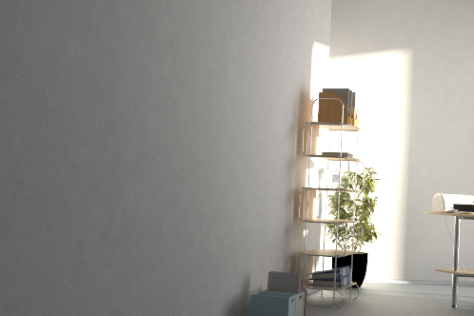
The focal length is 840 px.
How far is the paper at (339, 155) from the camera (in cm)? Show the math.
Edges: (321, 154), (353, 155)
Real size ≈ 26.0 cm
Size in pixels = √((353 − 321)² + (155 − 154)²) = 32 px
Depth = focal length × real size ÷ size in pixels = 840 × 26.0 ÷ 32 = 682.5 cm
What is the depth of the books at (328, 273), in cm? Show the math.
Edges: (311, 274), (351, 272)
Real size ≈ 31.3 cm
Size in pixels = √((351 − 311)² + (274 − 272)²) = 40 px
Depth = focal length × real size ÷ size in pixels = 840 × 31.3 ÷ 40 = 657.3 cm
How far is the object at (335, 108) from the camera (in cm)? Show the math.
Edges: (318, 108), (353, 108)
Real size ≈ 27.6 cm
Size in pixels = 353 − 318 = 35 px
Depth = focal length × real size ÷ size in pixels = 840 × 27.6 ÷ 35 = 662.4 cm
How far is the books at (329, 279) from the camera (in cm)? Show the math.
Edges: (310, 278), (351, 281)
Real size ≈ 31.8 cm
Size in pixels = √((351 − 310)² + (281 − 278)²) = 41 px
Depth = focal length × real size ÷ size in pixels = 840 × 31.8 ÷ 41 = 651.5 cm
